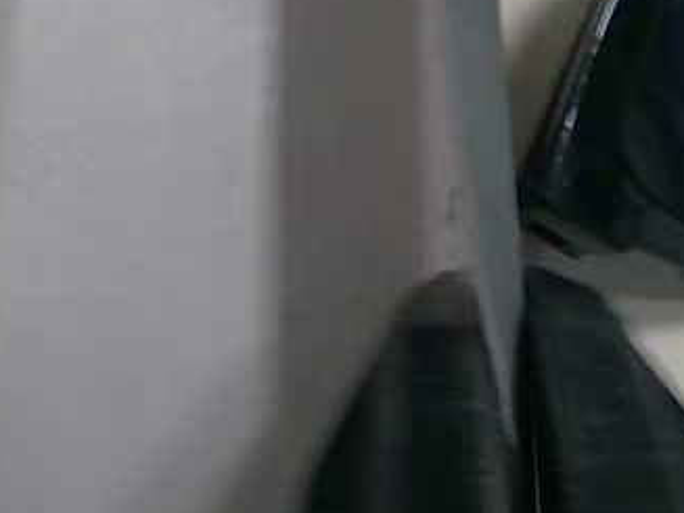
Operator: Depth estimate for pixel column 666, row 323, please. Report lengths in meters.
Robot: About 0.113 meters
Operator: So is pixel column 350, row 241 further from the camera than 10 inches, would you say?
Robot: No
